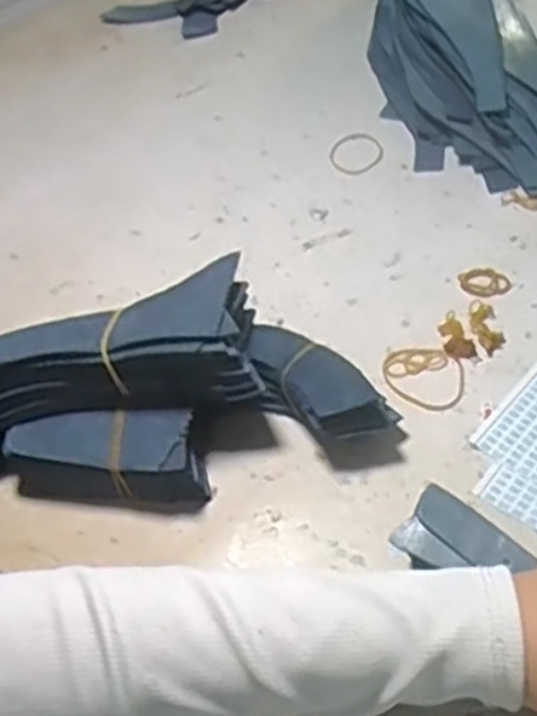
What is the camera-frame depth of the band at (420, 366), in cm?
45.5
